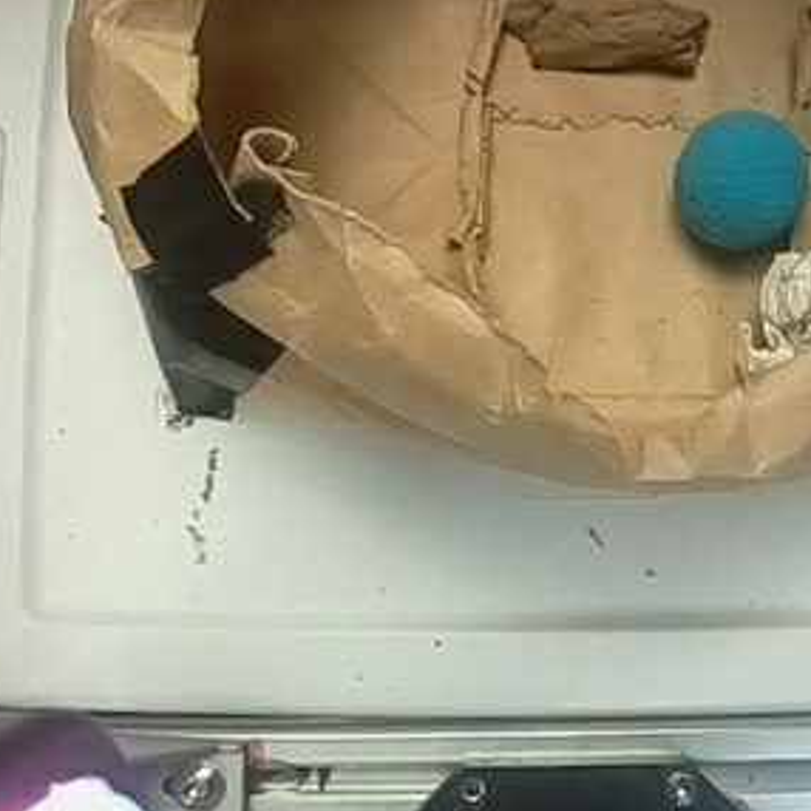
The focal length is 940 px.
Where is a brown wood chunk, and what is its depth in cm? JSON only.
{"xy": [611, 26], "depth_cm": 28.3}
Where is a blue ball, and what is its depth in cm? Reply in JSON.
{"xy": [747, 180], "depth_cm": 26.2}
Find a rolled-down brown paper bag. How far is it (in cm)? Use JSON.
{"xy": [163, 4], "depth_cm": 18.8}
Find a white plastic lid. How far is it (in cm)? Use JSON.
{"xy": [585, 571], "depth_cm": 28.0}
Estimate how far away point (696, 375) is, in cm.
28.3
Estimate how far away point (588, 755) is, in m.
0.272
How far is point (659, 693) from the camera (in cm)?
27.5
